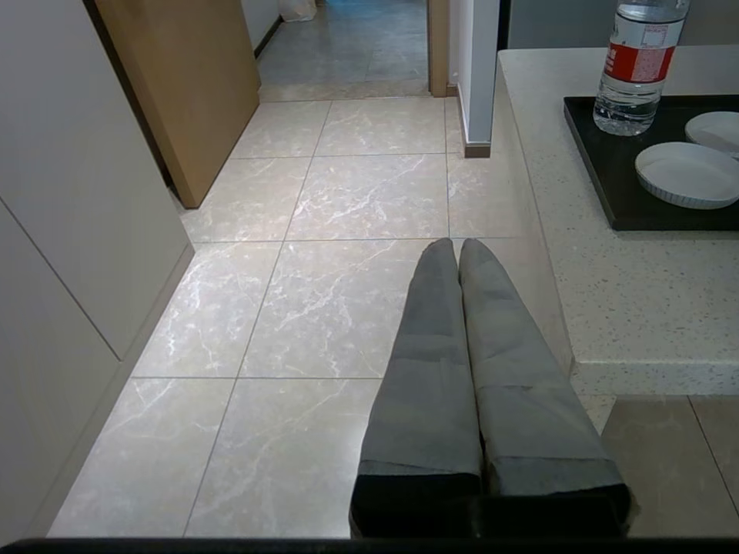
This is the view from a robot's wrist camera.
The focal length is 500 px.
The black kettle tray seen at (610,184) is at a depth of 48cm.
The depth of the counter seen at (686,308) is 36cm.
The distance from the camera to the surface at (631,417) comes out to 117cm.
